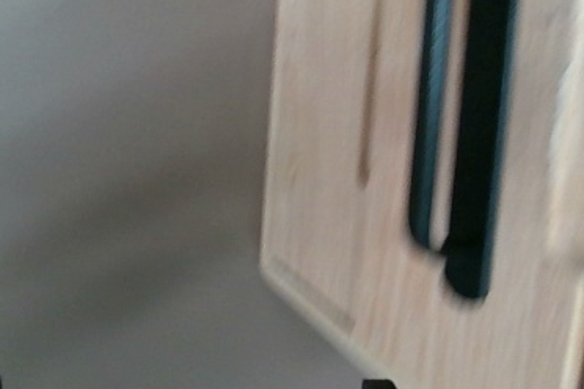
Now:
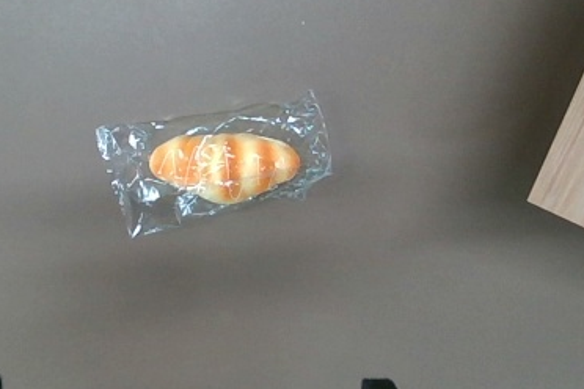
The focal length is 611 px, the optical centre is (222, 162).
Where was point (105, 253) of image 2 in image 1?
out of view
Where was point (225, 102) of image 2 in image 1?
out of view
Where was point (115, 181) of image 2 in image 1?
out of view
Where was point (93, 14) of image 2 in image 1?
out of view
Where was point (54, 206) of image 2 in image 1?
out of view
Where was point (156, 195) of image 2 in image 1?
out of view
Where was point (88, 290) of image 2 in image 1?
out of view
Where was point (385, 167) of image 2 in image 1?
out of view
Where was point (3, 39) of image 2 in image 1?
out of view
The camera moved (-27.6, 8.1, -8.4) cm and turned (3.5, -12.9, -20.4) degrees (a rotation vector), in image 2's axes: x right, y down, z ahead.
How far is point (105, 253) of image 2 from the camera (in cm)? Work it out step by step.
In image 1: out of view, so can't triangulate
Estimated depth ≈ 55.3 cm
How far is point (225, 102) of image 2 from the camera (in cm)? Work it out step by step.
In image 1: out of view, so can't triangulate
Estimated depth ≈ 54.3 cm
